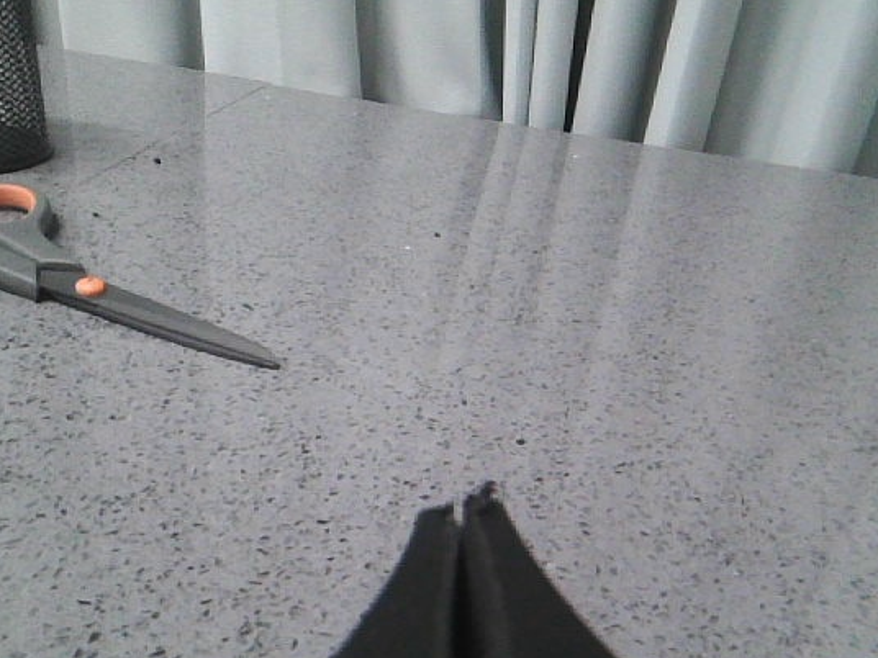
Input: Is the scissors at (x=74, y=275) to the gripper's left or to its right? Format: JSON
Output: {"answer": "left"}
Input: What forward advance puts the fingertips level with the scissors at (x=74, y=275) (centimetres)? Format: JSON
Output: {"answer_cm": 20.2}
